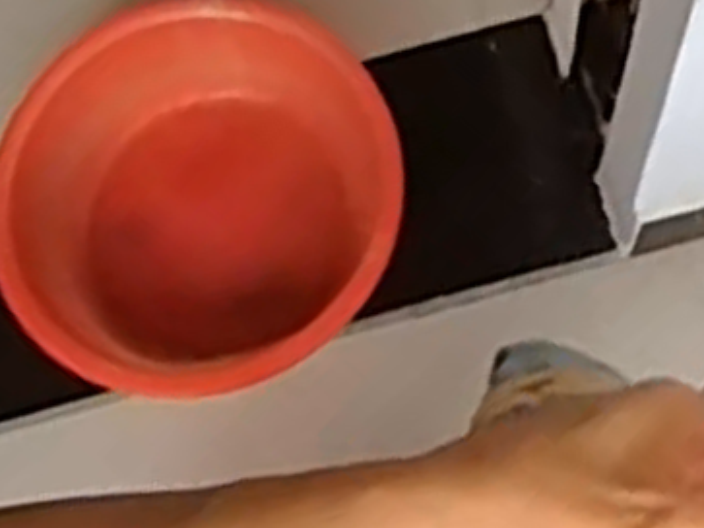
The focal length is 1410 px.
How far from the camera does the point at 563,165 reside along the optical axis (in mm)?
1543

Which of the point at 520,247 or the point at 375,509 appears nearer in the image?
the point at 375,509

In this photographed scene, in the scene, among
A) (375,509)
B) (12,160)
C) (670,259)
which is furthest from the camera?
(670,259)

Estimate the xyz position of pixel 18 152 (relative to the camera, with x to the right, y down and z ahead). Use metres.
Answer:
(-0.334, -0.112, 1.421)

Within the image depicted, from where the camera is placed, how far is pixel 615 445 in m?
0.39

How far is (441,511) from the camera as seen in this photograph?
383 mm

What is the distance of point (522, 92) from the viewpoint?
1.58 meters

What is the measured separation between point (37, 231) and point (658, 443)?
1136mm

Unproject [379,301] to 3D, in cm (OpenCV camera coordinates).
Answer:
(3.0, 4.0, 153.0)

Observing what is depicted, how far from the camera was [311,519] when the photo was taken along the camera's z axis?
400 mm

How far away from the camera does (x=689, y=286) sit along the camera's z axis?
5.197 feet

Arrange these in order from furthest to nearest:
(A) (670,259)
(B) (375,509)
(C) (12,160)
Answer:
(A) (670,259) → (C) (12,160) → (B) (375,509)

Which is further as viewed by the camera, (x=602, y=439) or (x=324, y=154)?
(x=324, y=154)

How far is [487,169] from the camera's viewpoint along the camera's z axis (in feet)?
5.12

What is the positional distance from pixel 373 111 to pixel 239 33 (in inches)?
6.61

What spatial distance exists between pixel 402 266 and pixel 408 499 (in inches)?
45.18

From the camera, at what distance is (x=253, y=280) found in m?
1.52

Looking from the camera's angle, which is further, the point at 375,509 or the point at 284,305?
the point at 284,305

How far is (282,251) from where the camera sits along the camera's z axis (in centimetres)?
152.3

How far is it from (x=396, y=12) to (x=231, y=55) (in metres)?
0.47

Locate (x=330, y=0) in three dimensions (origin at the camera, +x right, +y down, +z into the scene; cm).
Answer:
(-3.1, -37.5, 199.2)

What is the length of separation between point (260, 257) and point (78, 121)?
0.783ft

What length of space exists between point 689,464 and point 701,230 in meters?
1.14
